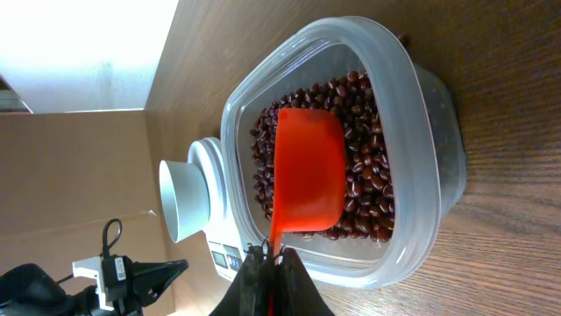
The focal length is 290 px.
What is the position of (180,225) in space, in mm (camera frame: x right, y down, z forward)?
(-127, 87, 368)

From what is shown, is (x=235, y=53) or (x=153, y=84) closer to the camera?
(x=235, y=53)

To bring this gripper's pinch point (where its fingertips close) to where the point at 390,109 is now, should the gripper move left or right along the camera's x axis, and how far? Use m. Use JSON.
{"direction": "right", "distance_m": 0.038}

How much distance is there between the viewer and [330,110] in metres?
0.162

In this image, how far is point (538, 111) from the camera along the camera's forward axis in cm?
11.8

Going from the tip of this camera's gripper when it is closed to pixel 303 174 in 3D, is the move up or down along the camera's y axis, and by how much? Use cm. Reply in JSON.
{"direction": "up", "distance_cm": 2.7}

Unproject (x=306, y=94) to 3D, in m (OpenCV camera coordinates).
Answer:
(0.017, -0.039, 0.176)

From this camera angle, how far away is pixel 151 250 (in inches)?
43.88

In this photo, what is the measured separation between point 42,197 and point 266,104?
1.118 metres

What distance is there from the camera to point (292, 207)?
12.2 cm

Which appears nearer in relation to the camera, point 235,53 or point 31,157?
point 235,53

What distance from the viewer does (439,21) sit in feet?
0.485

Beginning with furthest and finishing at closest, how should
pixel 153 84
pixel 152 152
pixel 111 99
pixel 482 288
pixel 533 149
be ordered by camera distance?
1. pixel 152 152
2. pixel 111 99
3. pixel 153 84
4. pixel 482 288
5. pixel 533 149

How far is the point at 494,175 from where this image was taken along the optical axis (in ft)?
0.441

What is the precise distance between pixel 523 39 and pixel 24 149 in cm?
128.3

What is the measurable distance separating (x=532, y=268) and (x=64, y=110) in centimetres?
126.0

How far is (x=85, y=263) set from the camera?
361mm

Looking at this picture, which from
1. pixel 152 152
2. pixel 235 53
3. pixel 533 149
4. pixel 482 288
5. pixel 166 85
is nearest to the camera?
pixel 533 149

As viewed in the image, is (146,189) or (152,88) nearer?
(152,88)

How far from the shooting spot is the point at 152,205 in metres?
1.140

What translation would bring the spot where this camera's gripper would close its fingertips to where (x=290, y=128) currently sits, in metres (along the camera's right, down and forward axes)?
(0.006, -0.048, 0.039)

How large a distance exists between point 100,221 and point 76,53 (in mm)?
629

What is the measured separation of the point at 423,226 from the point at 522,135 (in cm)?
7.4

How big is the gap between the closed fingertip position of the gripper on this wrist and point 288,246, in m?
0.084

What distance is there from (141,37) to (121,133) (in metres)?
0.572

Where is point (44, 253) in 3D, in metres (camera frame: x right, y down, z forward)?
(-0.786, 0.321, 0.947)

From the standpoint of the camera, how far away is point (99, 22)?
0.584 metres
